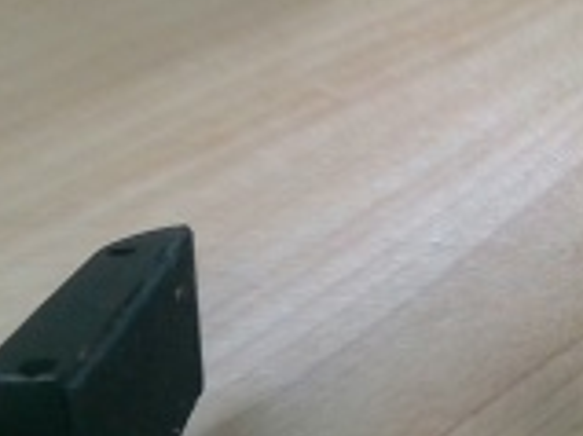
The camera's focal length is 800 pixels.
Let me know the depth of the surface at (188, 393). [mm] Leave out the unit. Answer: 102
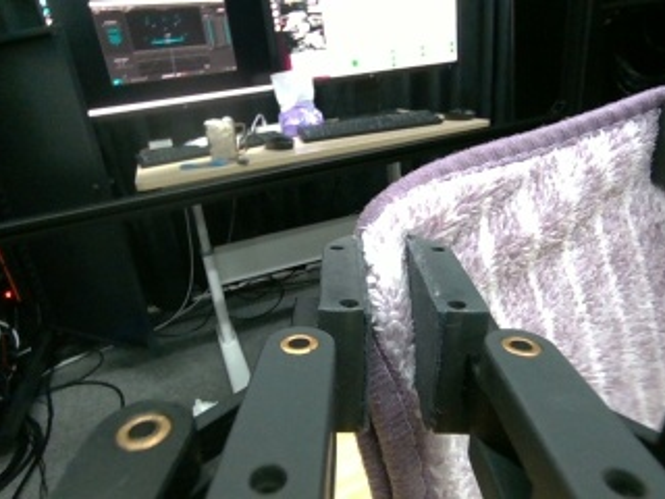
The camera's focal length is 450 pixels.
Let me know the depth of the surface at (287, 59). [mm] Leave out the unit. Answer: 1481
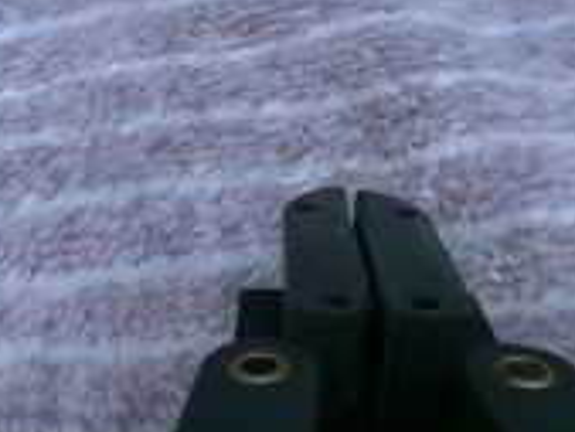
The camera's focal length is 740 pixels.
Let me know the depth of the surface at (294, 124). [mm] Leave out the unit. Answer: 117
